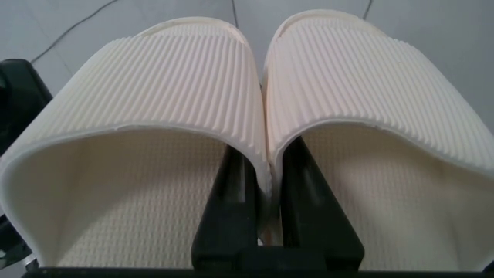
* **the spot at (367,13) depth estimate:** 41 cm
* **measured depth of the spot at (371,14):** 41 cm
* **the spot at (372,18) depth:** 41 cm
